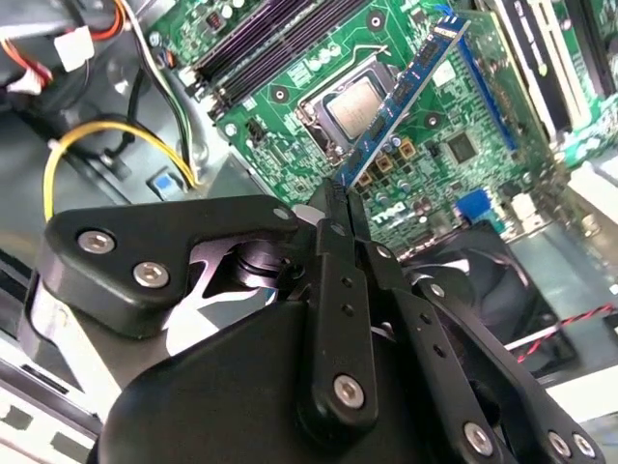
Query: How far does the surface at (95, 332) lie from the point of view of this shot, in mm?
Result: 71 mm
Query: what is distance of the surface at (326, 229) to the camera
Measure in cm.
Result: 12.7 cm
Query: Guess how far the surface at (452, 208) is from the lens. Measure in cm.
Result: 29.7 cm
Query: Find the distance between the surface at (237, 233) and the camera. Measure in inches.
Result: 4.0 in
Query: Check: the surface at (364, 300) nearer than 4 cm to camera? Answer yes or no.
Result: no
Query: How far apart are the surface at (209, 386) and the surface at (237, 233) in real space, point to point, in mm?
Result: 46 mm
